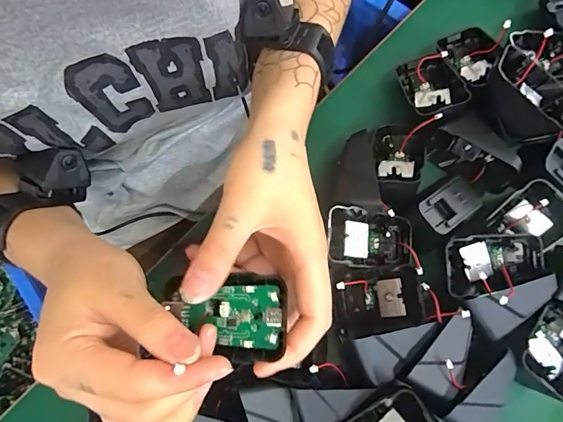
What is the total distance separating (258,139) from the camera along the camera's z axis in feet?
0.770

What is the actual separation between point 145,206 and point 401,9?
0.345 m

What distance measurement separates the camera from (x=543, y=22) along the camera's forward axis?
14.76 inches

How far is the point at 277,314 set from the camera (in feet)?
0.696

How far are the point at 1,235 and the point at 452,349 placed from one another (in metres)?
0.319

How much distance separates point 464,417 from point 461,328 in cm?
5.6

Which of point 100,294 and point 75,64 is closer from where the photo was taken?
point 100,294

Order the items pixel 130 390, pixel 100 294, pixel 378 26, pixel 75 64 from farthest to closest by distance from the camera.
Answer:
pixel 378 26
pixel 75 64
pixel 100 294
pixel 130 390

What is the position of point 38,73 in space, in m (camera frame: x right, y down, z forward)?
(-0.139, -0.079, 0.224)

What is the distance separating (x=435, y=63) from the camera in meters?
0.358

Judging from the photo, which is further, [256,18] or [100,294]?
[256,18]

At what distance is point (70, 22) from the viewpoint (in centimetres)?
21.1

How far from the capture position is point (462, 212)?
0.321 meters

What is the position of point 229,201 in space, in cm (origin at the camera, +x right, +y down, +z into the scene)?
(-2.9, -0.5, 22.0)

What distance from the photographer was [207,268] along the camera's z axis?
0.676 feet

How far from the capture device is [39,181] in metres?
0.280

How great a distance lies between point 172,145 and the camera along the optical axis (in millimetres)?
383

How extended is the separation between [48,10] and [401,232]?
0.281 meters

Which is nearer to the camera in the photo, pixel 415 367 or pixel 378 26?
pixel 415 367

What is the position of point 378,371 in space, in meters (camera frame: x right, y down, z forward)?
(0.066, 0.110, 0.284)

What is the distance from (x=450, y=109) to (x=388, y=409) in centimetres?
23.1

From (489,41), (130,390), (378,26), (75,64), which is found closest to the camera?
(130,390)
